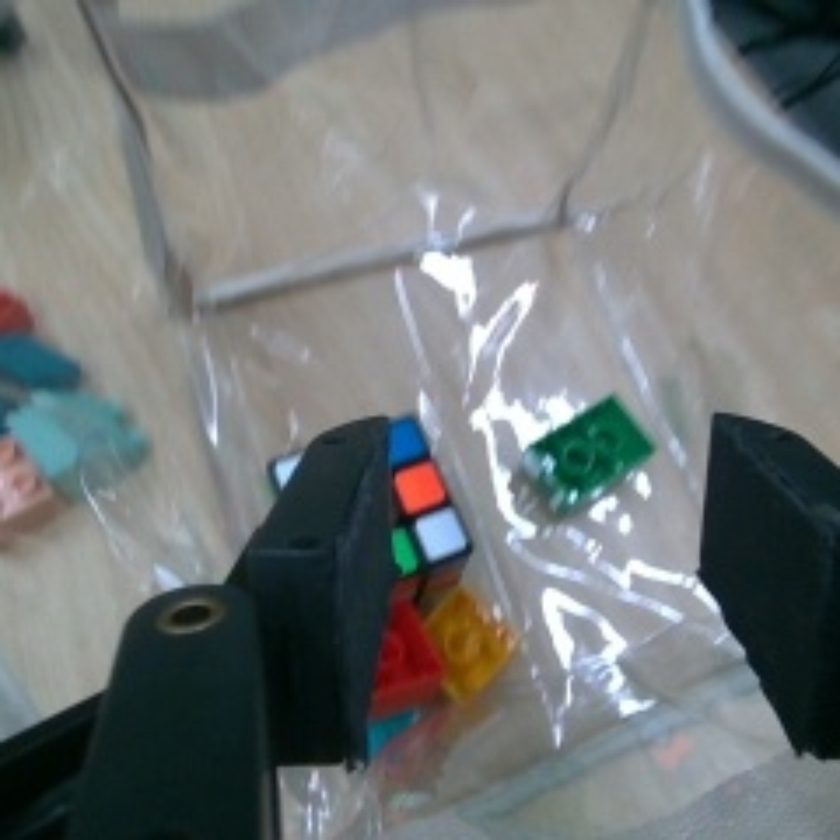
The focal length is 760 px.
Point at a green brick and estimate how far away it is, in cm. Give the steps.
Pixel: (589, 456)
Edges: (525, 498), (636, 424)
Size in the image = √((636 - 525)² + (498 - 424)²) = 133 px
True size ≈ 5.7 cm
Depth = focal length · true size / size in the image = 760 · 5.7 / 133 = 32.6 cm
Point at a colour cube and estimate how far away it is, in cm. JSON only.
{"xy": [411, 509], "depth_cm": 26.2}
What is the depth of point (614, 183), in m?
0.42
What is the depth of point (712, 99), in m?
0.17
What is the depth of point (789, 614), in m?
0.08
